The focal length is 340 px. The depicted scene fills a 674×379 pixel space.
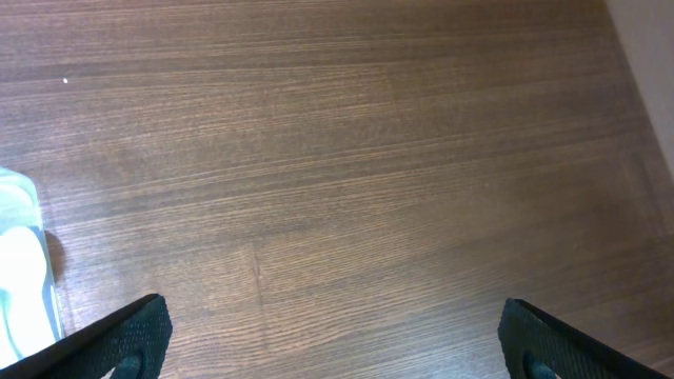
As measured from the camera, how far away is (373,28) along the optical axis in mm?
365

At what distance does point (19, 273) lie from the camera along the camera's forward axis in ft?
0.863

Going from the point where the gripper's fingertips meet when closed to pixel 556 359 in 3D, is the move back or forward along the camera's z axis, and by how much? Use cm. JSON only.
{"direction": "back", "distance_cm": 2.4}

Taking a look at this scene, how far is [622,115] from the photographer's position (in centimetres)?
40.5

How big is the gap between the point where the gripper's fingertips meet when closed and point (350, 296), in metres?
0.227

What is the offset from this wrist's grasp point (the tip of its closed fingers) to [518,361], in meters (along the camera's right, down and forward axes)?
(0.047, 0.009, -0.009)

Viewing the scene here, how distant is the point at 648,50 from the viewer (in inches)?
16.57

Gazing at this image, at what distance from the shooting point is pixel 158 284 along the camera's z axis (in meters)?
0.286

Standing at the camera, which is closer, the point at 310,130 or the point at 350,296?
the point at 350,296

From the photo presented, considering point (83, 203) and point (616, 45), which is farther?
point (616, 45)

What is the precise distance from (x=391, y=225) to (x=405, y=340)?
10.6cm

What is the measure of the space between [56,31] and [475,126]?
41.5 centimetres

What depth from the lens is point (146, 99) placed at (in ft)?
1.019

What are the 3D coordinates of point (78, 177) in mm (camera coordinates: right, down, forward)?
(-218, -9, 289)

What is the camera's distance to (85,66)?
0.306 m

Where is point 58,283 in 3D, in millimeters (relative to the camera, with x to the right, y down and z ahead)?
(-223, 77, 273)

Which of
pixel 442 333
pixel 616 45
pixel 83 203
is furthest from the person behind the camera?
pixel 616 45

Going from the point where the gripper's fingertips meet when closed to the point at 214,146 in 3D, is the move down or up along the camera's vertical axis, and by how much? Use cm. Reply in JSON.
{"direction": "up", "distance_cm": 7.3}

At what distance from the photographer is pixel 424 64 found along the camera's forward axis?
36.8 centimetres

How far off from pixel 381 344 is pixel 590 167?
30.6 centimetres

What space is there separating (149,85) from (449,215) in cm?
31.3

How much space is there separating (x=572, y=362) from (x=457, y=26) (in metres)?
0.397

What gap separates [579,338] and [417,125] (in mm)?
303

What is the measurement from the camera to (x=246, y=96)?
32.7cm

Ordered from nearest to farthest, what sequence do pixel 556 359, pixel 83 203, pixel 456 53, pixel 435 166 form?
pixel 556 359 → pixel 83 203 → pixel 435 166 → pixel 456 53

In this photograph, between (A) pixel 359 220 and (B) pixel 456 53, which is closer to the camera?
(A) pixel 359 220

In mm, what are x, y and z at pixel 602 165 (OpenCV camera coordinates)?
(308, -26, 387)
